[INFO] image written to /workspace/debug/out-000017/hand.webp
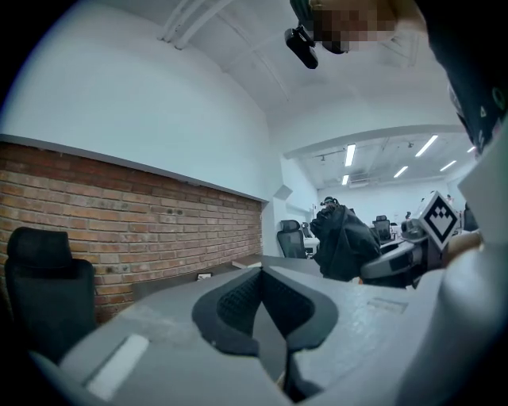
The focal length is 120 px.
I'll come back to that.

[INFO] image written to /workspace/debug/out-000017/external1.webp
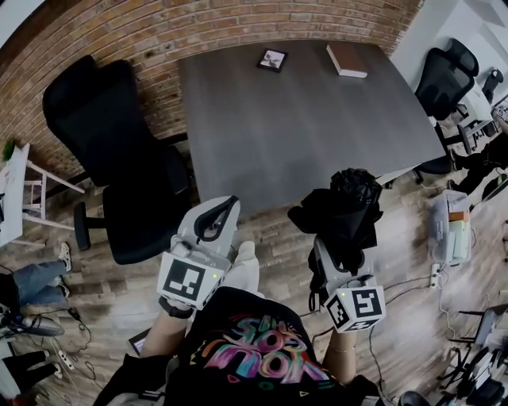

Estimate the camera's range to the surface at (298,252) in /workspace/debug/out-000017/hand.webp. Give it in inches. 59.1
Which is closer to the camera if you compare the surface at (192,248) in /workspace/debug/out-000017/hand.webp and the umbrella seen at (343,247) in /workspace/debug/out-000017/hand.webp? umbrella seen at (343,247) in /workspace/debug/out-000017/hand.webp
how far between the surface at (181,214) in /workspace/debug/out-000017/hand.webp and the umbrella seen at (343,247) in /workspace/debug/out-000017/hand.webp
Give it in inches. 35.4
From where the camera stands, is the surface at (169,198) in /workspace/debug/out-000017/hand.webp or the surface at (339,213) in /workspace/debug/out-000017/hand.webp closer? surface at (339,213) in /workspace/debug/out-000017/hand.webp
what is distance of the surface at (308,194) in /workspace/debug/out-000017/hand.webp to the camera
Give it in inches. 146.8
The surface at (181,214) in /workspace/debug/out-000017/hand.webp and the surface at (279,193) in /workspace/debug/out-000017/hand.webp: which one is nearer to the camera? surface at (181,214) in /workspace/debug/out-000017/hand.webp
